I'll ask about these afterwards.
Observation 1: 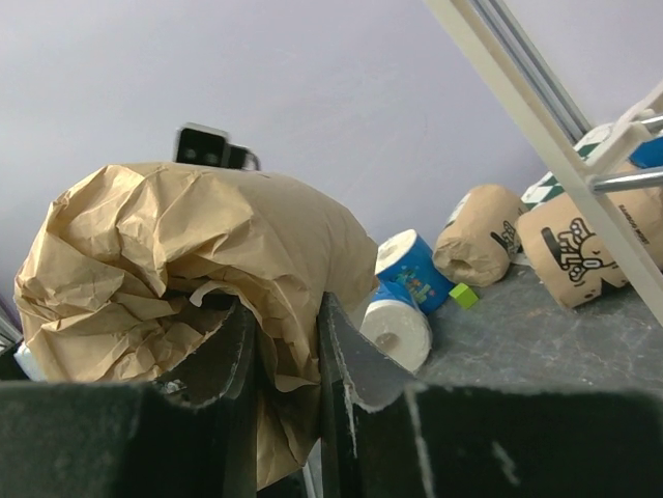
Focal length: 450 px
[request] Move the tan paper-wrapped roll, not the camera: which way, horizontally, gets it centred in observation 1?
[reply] Left.
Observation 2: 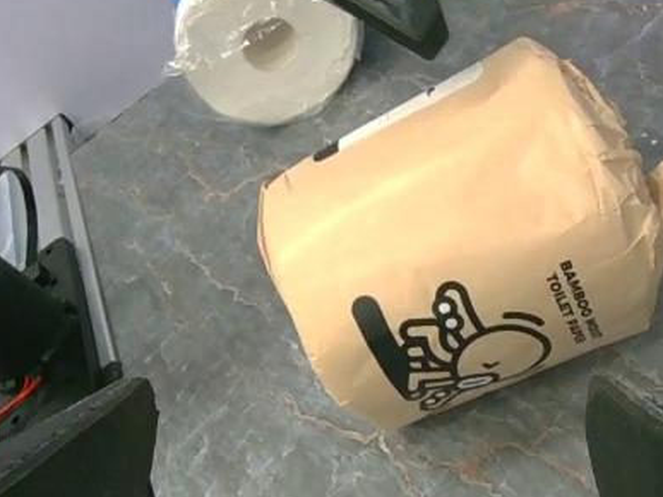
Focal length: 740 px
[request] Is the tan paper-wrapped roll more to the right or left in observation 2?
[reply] Right.
